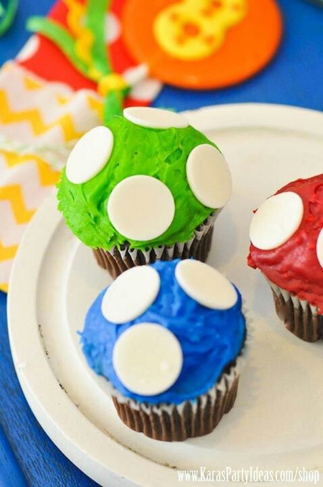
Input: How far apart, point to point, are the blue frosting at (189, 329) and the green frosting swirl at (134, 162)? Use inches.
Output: 3.3 inches
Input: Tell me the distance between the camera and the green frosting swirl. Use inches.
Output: 17.3 inches
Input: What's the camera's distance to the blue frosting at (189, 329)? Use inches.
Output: 15.7 inches
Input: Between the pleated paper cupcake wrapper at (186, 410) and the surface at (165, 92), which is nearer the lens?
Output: the pleated paper cupcake wrapper at (186, 410)
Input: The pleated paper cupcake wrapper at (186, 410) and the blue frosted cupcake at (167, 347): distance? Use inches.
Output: 1.2 inches
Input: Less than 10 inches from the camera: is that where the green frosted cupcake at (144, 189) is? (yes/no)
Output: no
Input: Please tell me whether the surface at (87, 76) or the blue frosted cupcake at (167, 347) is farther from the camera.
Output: the surface at (87, 76)
